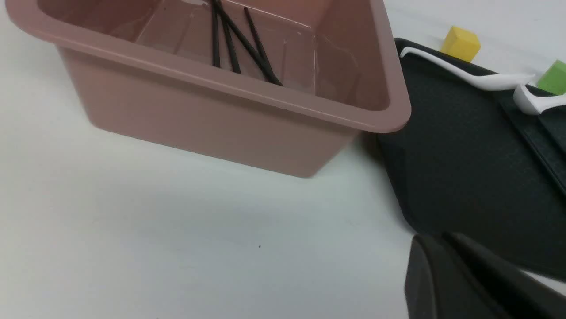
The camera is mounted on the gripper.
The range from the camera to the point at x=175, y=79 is 216 millimetres.
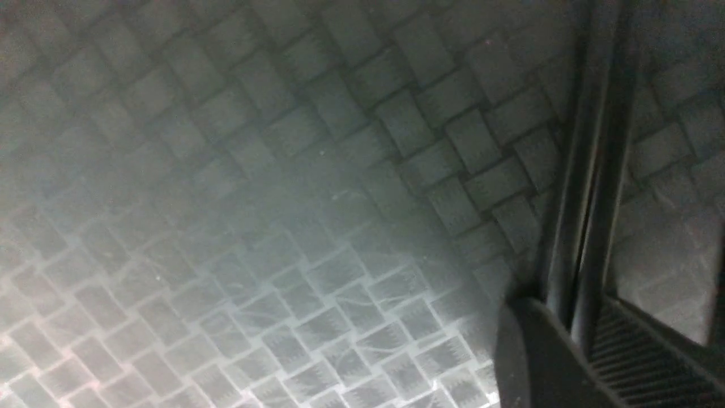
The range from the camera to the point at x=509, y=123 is 109 millimetres.
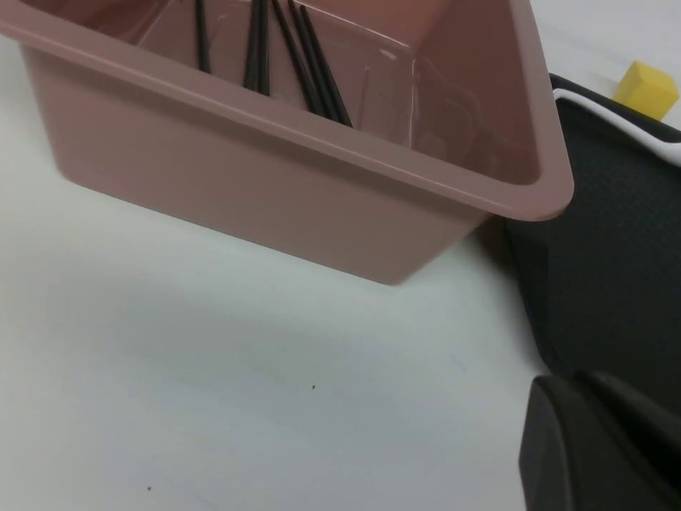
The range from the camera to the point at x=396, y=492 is 237 millimetres.
